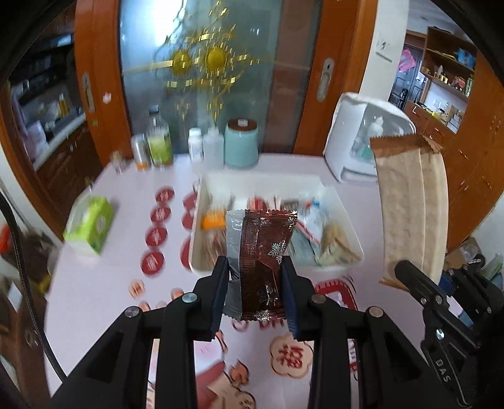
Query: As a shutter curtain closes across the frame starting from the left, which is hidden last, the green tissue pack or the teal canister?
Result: The teal canister.
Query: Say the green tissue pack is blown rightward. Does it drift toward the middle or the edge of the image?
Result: The middle.
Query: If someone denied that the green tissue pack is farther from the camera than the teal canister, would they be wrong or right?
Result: Right.
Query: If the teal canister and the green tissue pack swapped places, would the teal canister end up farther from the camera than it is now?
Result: No.
